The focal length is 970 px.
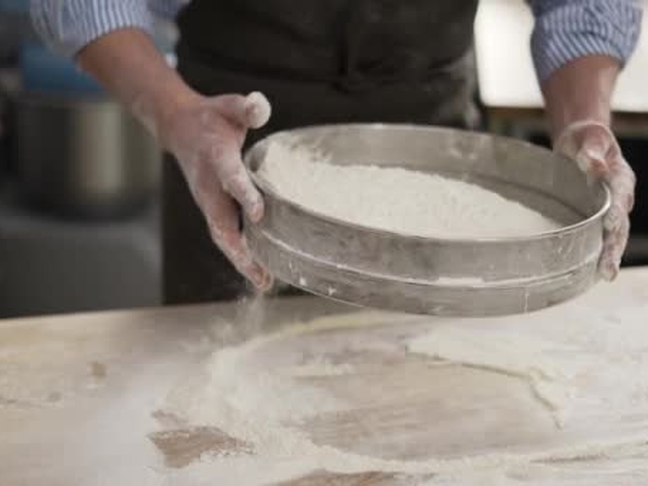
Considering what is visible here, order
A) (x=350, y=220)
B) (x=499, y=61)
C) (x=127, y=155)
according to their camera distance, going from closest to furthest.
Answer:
(x=350, y=220), (x=499, y=61), (x=127, y=155)

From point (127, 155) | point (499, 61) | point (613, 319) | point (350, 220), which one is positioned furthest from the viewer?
point (127, 155)

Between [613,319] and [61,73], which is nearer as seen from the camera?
[613,319]

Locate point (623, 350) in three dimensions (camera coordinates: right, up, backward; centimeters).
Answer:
(37, -13, -122)

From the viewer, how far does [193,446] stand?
0.96 metres

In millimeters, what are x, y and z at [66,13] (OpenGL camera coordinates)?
(-325, 290, -1216)

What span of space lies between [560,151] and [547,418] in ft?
1.14

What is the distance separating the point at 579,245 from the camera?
95 cm

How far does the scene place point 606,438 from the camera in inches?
40.4

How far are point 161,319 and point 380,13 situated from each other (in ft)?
1.73

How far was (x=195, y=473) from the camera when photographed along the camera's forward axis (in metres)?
0.92

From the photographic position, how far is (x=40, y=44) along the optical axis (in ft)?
9.41

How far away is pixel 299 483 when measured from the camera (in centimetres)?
92

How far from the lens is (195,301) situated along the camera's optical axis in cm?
154

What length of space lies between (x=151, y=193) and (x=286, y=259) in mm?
2138

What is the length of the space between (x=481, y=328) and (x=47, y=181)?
199 cm

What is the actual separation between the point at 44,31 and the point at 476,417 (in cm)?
75

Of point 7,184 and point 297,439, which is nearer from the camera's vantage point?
point 297,439

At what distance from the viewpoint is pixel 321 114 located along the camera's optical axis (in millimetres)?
1433

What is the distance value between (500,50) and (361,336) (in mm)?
1520

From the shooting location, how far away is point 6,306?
297 centimetres

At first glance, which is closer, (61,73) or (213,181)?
(213,181)

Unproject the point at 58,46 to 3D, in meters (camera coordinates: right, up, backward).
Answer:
(-0.35, 0.26, -1.27)
